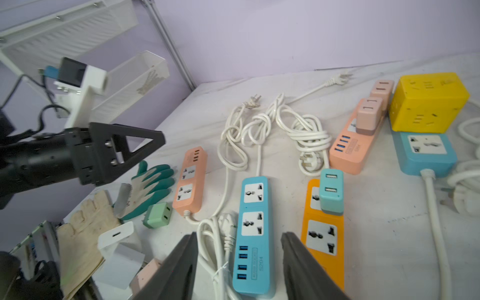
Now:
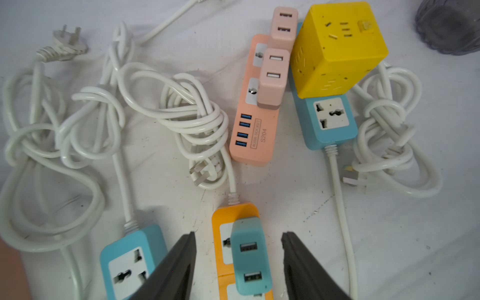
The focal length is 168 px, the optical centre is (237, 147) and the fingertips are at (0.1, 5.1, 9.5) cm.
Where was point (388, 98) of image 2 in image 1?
out of view
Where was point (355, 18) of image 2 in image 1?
[438, 79]
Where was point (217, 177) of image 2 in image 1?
[316, 168]
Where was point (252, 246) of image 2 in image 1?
[333, 190]
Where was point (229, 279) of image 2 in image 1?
[312, 216]
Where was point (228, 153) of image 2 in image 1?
[328, 154]
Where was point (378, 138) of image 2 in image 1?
out of view
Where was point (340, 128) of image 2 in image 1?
[435, 154]
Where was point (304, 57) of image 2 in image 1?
[396, 103]
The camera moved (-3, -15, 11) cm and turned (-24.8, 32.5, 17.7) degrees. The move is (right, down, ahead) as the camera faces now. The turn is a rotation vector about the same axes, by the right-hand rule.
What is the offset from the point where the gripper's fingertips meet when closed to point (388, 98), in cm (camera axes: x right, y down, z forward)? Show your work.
Same point in image 1: out of view, so can't triangulate
Estimated depth ≈ 20.2 cm
Right of the camera ≈ 18.3 cm
Down from the camera ≈ -5.4 cm
Offset = (right, down, depth) - fingertips = (18.3, -5.4, 20.2) - (0.1, 5.1, 9.5) = (18.2, -10.5, 10.7) cm
Between the fingers? no
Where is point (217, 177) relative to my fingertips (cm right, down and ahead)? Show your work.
Same point in image 1: (316, 168)
Lens distortion: small
Without the rotation = (316, 168) rotated by (24.8, -32.5, -17.7) degrees = (208, 84)
Disparity in y = 84 - 177 = -93 px
Pixels from centre = 84 - 147 = -63 px
Depth = (focal length * move down - pixels from centre * move ahead) / disparity = (168 * (-15) - (-63) * 11) / (-93) = (-2520 - (-693)) / (-93) = -1827 / (-93) = 19.6 cm
Right of the camera ≈ -2.3 cm
Down from the camera ≈ 3.3 cm
Offset = (right, down, depth) - fingertips = (-2.3, 3.3, 19.6) - (0.1, 5.1, 9.5) = (-2.4, -1.8, 10.1) cm
Between the fingers? no
